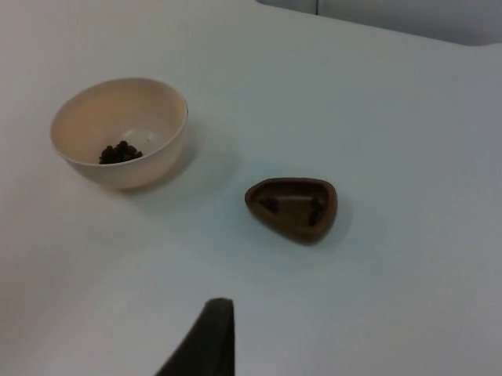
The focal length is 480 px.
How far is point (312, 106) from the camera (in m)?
0.616
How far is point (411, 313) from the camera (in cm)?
41.8
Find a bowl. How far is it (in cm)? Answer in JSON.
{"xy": [140, 111], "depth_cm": 57.8}
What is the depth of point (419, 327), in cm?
41.0
